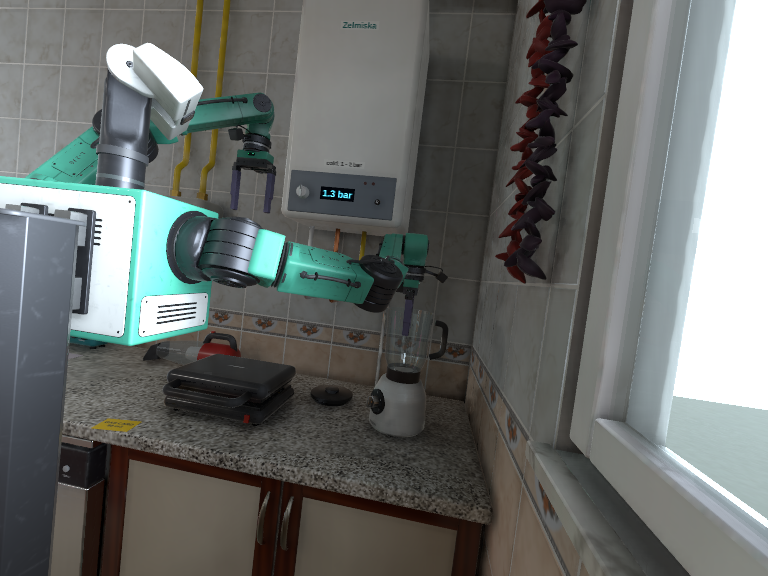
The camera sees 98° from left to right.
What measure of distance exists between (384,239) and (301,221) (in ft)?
1.36

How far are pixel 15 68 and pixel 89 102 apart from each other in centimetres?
43.2

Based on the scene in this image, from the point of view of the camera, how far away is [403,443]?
91.3cm

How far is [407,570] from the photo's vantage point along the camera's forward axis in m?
0.76

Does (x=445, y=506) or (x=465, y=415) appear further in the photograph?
(x=465, y=415)

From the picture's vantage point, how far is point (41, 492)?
1.295 ft

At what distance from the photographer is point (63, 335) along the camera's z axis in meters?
0.40

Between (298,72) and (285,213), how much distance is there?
443 millimetres

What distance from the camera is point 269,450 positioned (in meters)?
0.80

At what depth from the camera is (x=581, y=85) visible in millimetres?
512

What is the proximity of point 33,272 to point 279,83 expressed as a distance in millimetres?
1304

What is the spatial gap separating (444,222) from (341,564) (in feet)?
3.58

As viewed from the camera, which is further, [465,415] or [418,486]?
[465,415]

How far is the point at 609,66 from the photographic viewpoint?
0.43 meters

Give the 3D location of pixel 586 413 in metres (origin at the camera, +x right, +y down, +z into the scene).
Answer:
(0.231, 0.143, 0.379)

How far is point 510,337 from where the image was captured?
744 millimetres

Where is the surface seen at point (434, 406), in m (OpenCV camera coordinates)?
(0.183, 0.429, 1.204)

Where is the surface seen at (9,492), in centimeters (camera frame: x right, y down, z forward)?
(-40.9, 22.3, 36.3)

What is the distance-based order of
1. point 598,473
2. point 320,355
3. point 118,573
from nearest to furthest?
point 598,473
point 118,573
point 320,355

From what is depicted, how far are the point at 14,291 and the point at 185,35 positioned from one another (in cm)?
159.2

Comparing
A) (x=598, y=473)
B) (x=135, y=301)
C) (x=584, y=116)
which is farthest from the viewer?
(x=584, y=116)

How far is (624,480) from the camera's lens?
0.984 feet

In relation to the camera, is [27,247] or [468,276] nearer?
[27,247]
